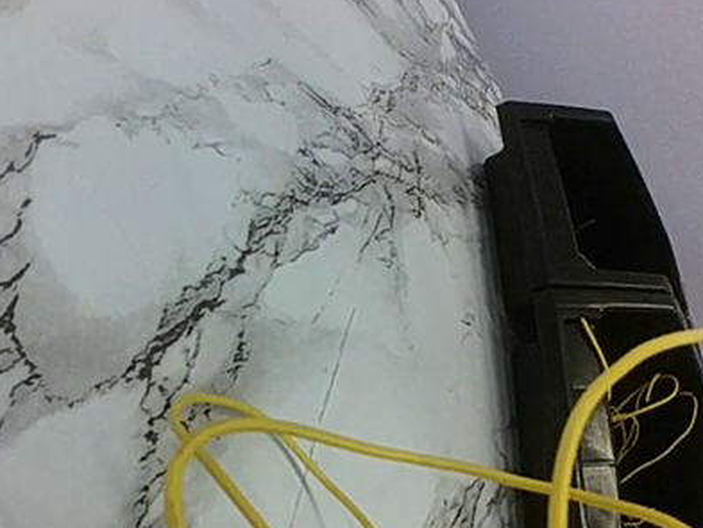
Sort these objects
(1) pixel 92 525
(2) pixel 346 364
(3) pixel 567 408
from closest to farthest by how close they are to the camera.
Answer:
(1) pixel 92 525 < (2) pixel 346 364 < (3) pixel 567 408

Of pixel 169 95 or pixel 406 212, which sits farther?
pixel 406 212

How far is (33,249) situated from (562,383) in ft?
0.635

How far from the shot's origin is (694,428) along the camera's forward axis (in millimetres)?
316

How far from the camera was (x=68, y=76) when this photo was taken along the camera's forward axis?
12.1cm

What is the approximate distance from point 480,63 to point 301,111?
28.7 centimetres

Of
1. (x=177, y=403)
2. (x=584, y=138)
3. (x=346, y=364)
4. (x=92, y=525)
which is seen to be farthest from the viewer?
(x=584, y=138)

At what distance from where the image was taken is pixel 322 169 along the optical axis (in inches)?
7.60

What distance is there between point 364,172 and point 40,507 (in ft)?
0.525

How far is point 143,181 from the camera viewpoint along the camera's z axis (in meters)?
0.129

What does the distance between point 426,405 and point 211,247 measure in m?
0.094

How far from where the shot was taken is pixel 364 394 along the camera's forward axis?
0.554 ft

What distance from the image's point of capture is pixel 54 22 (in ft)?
0.398

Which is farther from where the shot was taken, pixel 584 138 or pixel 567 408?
pixel 584 138

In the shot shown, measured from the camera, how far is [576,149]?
32.7 centimetres

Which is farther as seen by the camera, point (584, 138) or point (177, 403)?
point (584, 138)

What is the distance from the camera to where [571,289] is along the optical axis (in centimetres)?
24.7

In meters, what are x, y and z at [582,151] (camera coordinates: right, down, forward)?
(0.132, -0.066, 0.327)

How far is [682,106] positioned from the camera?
0.441 metres

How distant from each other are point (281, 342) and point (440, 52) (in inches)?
10.52

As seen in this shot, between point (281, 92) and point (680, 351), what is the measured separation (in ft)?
0.765

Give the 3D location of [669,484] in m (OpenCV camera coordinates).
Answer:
(0.193, 0.129, 0.312)

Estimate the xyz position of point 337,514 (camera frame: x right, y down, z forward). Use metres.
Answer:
(-0.004, 0.062, 0.141)
